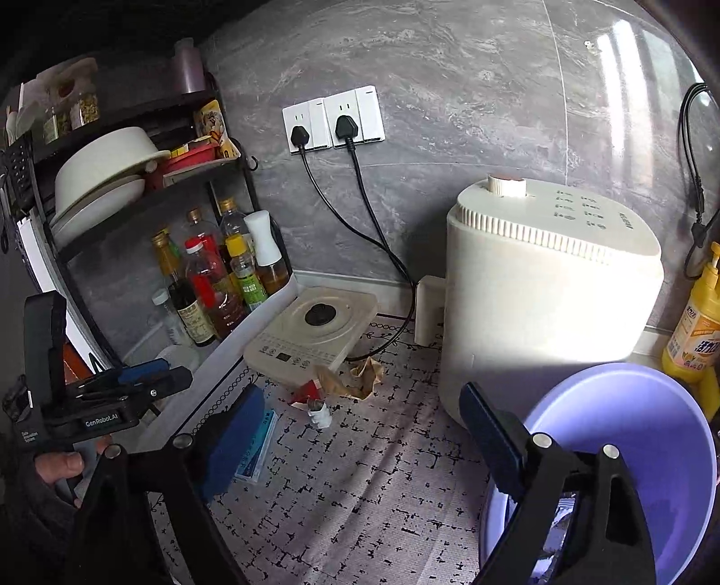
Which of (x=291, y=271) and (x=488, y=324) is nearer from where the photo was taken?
(x=488, y=324)

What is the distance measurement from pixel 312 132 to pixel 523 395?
454 mm

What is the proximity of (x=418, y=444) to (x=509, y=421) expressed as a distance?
0.251 meters

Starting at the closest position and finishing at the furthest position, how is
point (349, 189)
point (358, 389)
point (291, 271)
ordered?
point (358, 389) → point (349, 189) → point (291, 271)

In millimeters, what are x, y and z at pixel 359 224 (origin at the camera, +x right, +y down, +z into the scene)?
(-1, -144, 461)

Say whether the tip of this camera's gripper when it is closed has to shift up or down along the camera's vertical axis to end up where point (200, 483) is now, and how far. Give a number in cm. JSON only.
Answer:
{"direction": "down", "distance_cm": 1.7}

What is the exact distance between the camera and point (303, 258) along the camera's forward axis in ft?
1.866

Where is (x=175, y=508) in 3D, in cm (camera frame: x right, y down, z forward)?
(-4.8, 5.2, 4.5)

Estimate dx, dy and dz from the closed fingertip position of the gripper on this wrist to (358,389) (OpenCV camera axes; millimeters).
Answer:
(-2, 73, 237)

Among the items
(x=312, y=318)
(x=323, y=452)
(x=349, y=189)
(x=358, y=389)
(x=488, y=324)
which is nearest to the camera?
(x=488, y=324)

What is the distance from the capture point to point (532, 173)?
28.2 cm

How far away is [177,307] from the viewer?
0.460m

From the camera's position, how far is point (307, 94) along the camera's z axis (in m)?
0.344

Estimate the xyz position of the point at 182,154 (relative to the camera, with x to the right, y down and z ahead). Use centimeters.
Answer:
(-29.4, -25.6, 33.6)

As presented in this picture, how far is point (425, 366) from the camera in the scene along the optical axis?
15.58 inches

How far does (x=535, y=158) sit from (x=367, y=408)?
406 millimetres

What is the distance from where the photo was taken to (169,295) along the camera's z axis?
0.469 m

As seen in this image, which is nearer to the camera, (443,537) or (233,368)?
(443,537)

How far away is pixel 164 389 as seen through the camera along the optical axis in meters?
0.163

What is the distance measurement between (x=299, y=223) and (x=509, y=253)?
44.0 centimetres

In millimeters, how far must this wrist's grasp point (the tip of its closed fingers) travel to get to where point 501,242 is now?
124

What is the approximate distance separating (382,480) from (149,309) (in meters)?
0.574

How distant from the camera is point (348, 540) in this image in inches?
8.37

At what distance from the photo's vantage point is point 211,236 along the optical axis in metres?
0.505

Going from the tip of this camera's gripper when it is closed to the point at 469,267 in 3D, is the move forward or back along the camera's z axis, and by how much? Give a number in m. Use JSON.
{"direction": "forward", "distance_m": 0.063}

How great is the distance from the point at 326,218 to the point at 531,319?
405 mm
